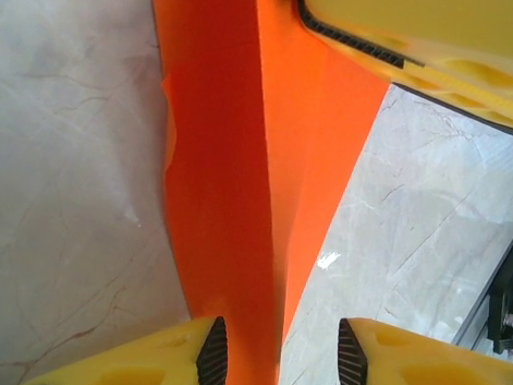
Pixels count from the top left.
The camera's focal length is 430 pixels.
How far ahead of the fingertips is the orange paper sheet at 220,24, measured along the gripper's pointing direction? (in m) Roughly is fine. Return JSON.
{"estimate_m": 0.01}

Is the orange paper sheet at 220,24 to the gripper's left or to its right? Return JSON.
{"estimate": "left"}

